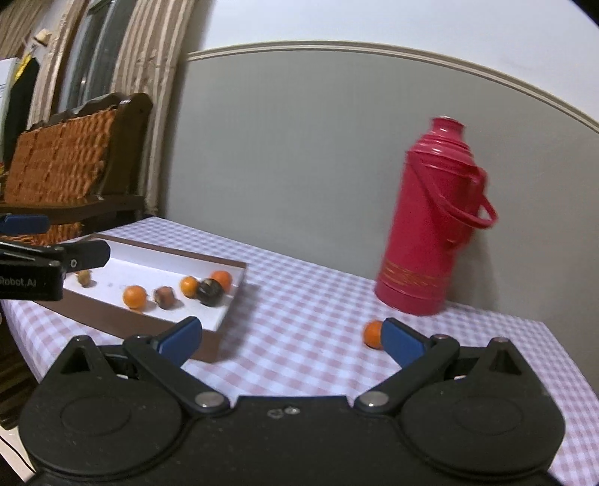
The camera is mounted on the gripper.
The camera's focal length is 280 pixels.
Checking the spot at (x=178, y=123) against the spot at (x=442, y=214), the one with less depth is the spot at (x=442, y=214).
The depth of the spot at (x=383, y=62) is 21 inches.
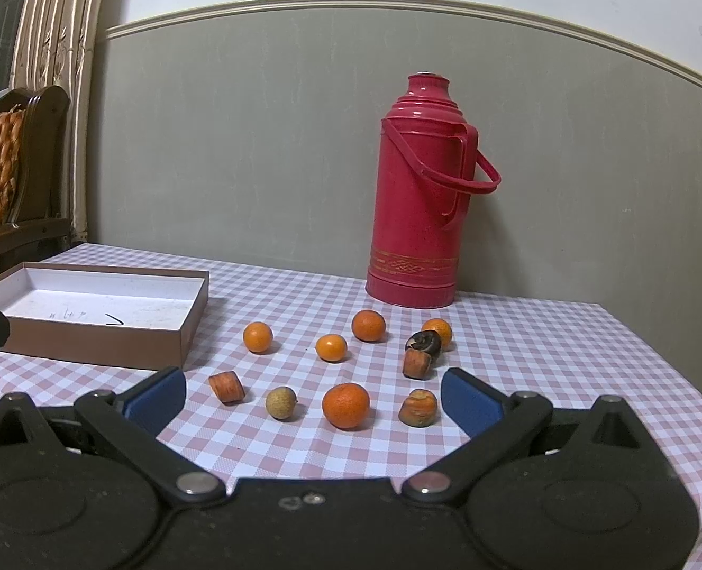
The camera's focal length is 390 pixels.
Checking the spot at (x=434, y=218) against the spot at (x=237, y=86), the one with less depth is the spot at (x=434, y=218).
The depth of the spot at (x=125, y=332) is 13 inches.
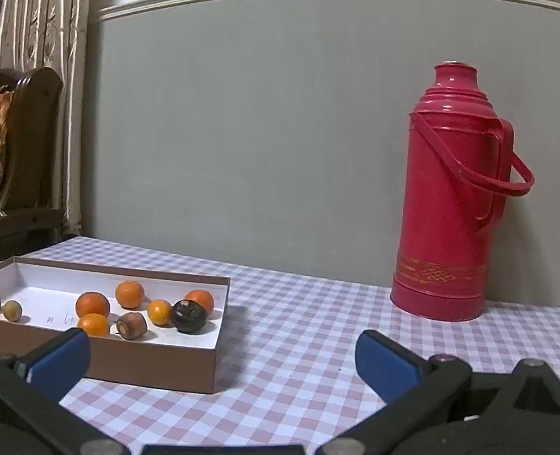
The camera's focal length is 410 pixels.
Checking the spot at (x=532, y=288) against the spot at (x=42, y=68), the one with less depth is the spot at (x=532, y=288).
The depth of the spot at (x=298, y=267) is 31 inches.
